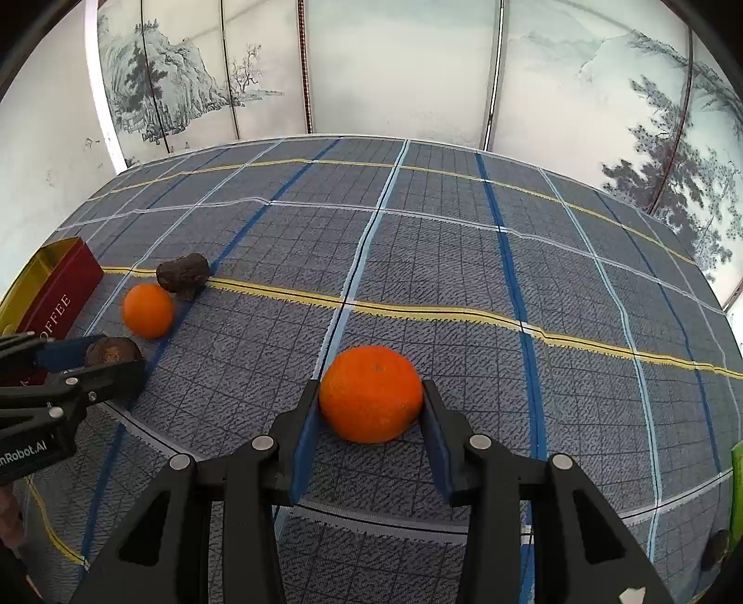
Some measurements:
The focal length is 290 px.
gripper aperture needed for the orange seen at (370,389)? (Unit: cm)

3.8 cm.

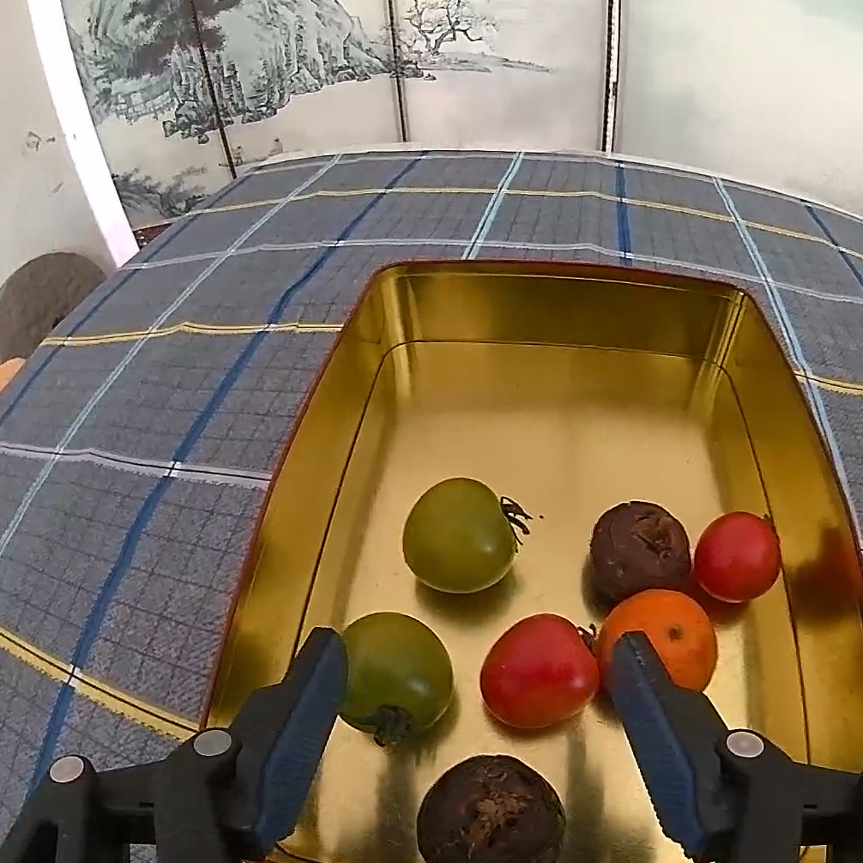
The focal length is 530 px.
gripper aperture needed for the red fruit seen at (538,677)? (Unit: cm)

3.2 cm.

